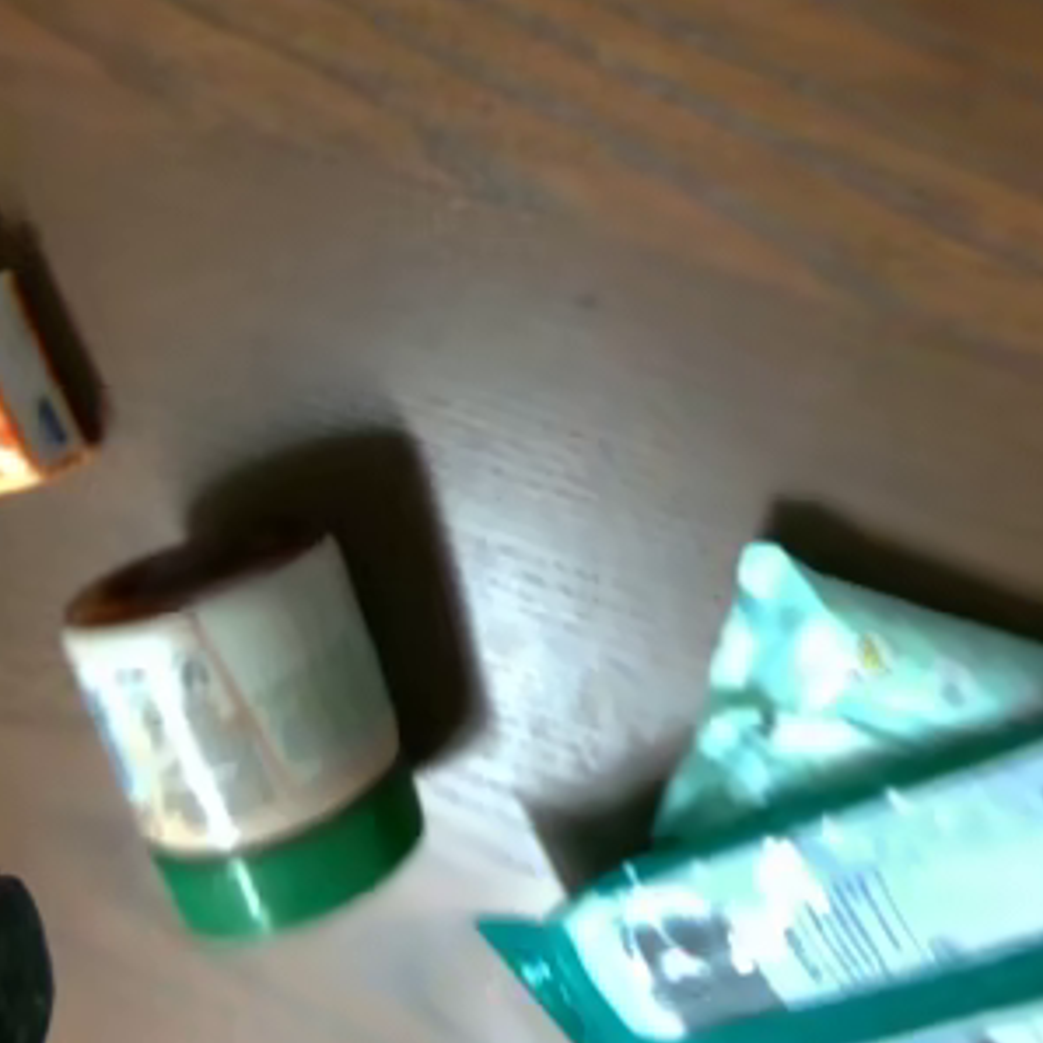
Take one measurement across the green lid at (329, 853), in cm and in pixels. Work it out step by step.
Actual size ~ 6.0 cm
Edge pixels: (180, 908), (423, 819)
Size in the image = sqrt((423 - 180)**2 + (908 - 819)**2) = 259 px
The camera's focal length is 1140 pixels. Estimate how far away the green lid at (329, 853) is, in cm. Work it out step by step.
Distance from the camera = focal length * actual size / size in the image = 1140 * 6.0 / 259 = 26.4 cm
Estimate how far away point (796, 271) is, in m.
0.256
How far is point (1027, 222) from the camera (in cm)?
24.4
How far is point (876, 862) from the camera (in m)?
0.261
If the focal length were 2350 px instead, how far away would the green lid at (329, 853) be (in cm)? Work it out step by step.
Distance from the camera = focal length * actual size / size in the image = 2350 * 6.0 / 259 = 54.4 cm
